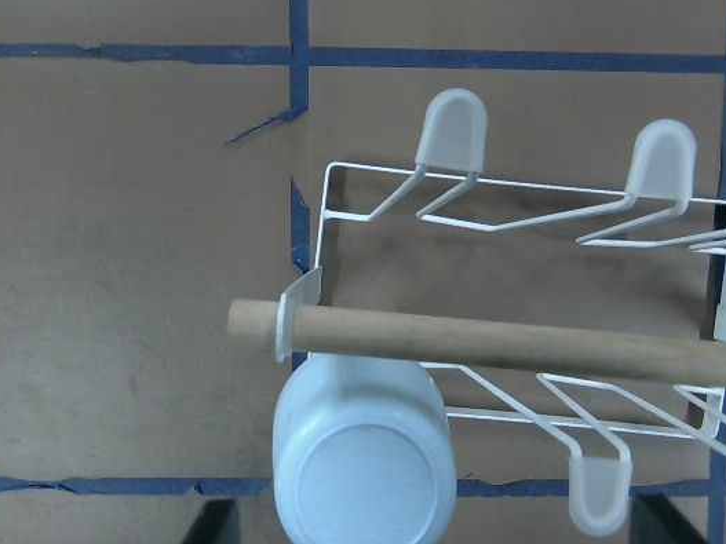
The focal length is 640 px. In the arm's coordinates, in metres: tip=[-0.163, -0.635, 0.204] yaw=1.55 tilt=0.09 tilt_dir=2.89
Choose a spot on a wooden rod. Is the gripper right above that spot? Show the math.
Wooden rod: pixel (561, 350)
Going straight down, the gripper lands at: (421, 470)
Offset right in the picture ≈ 0.039 m
Offset up in the picture ≈ 0.038 m
Picture right, in the arm's axes = (cos(yaw), sin(yaw)) = (cos(1.55), sin(1.55)) = (0.021, 1.000)
Picture up, in the arm's axes = (-sin(yaw), cos(yaw)) = (-1.000, 0.021)
Move = offset right × picture right + offset up × picture up = 0.039 × (0.021, 1.000) + 0.038 × (-1.000, 0.021) = (-0.037, 0.040) m
New position = tip + move = (-0.163, -0.635) + (-0.037, 0.040) = (-0.200, -0.595) m
Distance to move = √((-0.037)² + 0.040²) = 0.054 m
Lined up (within 0.02 m)? 0.054 ≥ 0.02, so no
